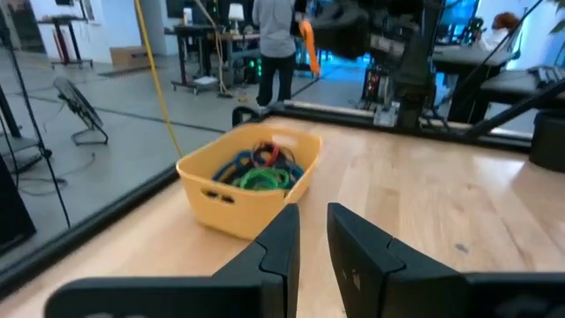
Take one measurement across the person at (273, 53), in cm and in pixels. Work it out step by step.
True span ≈ 37.2 cm
Edges: (261, 53), (295, 54)
Span in pixels = √((295 − 261)² + (54 − 53)²) = 34 px
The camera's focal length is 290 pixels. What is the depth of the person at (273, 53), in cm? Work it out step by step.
Distance from the camera = focal length × true span ÷ span in pixels = 290 × 37.2 ÷ 34 = 317.3 cm
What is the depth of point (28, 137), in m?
2.59
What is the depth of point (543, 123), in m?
0.54
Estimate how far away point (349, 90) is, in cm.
439.4
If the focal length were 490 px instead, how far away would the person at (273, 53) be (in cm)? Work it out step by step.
Distance from the camera = focal length × true span ÷ span in pixels = 490 × 37.2 ÷ 34 = 536.1 cm
